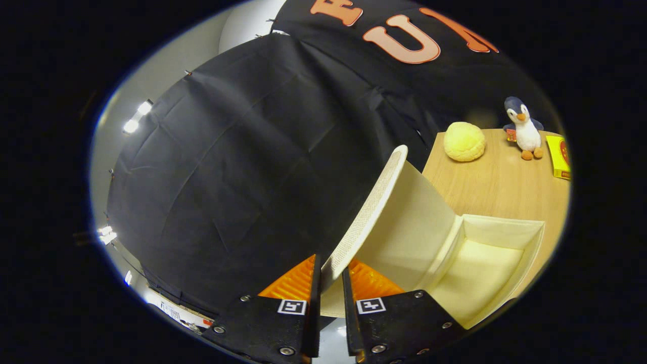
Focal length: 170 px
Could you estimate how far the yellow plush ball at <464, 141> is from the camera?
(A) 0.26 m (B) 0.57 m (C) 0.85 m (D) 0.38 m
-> D
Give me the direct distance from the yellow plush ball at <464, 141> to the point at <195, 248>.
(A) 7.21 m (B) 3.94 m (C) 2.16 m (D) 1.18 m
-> D
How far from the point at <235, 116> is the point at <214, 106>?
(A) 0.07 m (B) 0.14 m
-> B
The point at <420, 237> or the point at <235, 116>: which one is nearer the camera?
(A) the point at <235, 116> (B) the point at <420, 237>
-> B
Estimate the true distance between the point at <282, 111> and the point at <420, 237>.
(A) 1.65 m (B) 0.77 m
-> B
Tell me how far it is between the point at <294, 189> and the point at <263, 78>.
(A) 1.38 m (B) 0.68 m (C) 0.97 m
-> B
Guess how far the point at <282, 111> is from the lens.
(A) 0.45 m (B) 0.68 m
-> B
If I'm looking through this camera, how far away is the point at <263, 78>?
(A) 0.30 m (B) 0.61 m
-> B
